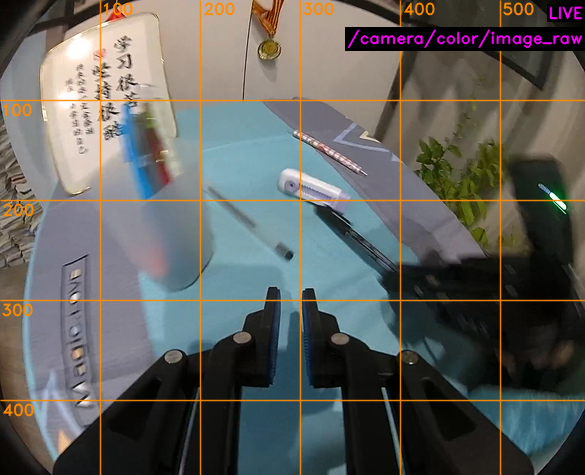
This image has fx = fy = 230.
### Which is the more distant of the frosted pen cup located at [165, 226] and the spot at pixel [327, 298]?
spot at pixel [327, 298]

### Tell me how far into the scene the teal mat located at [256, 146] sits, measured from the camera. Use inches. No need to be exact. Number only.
12

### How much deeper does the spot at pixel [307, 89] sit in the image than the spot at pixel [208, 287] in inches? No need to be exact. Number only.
17

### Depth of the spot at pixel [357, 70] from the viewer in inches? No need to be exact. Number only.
22

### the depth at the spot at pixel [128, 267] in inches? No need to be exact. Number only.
6

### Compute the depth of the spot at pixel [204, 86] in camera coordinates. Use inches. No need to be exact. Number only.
18

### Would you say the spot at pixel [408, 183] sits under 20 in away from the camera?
yes

